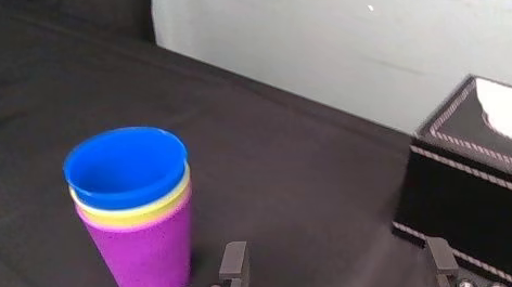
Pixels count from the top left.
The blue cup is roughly 6.1 centimetres across.
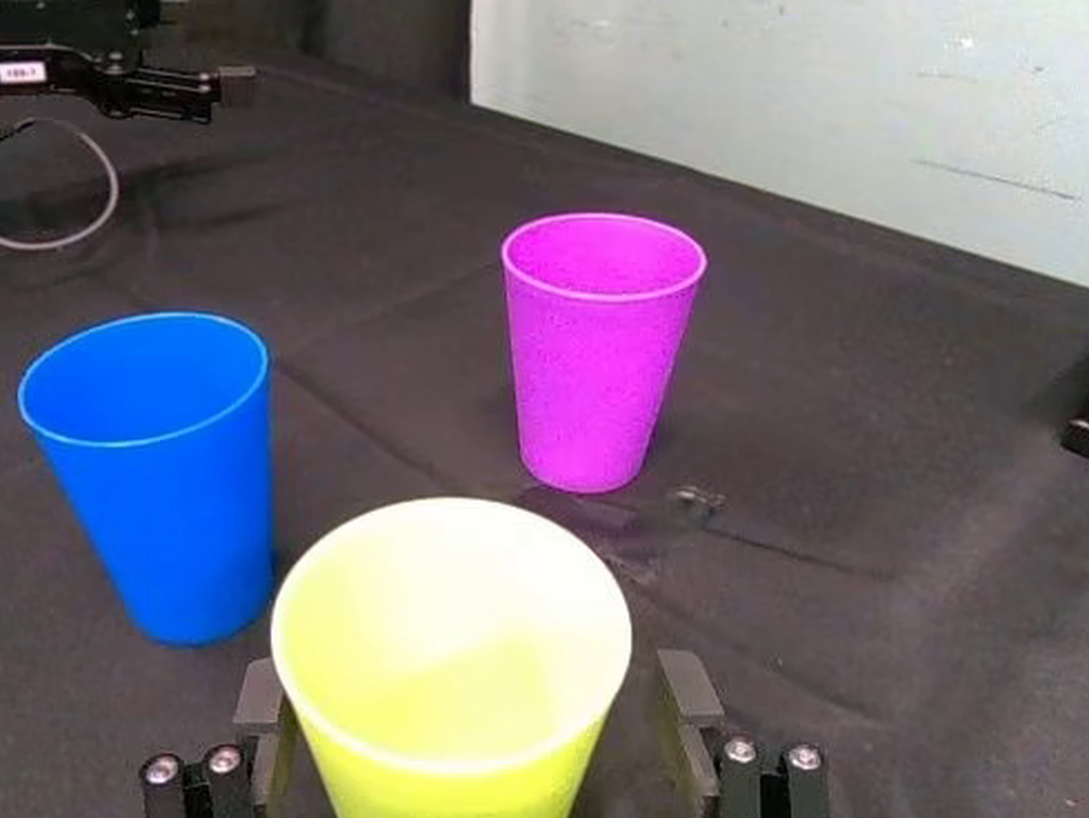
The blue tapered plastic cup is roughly 5.3 centimetres across.
